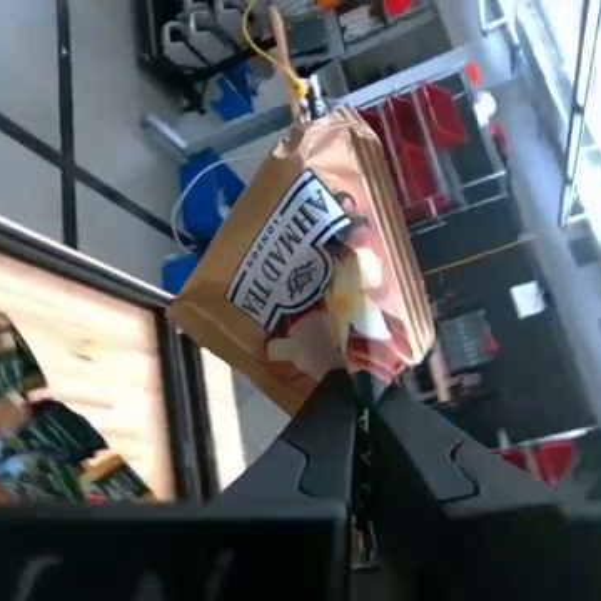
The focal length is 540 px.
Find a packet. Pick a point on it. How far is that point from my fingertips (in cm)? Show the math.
Where the fingertips would meet: pixel (358, 400), depth ≈ 11.0 cm
Packet: pixel (301, 299), depth ≈ 10.7 cm
Ahead = object depth - fingertip depth = 10.7 - 11.0 = -0.3 cm
Right of the fingertips ≈ -1.1 cm
Down from the fingertips ≈ -2.0 cm
Total distance = √(ahead² + right² + down²) = √((-0.3)² + (-1.1)² + (-2.0)²) = 2.3 cm
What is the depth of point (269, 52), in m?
2.538
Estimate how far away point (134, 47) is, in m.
2.788
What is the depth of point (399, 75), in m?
5.242
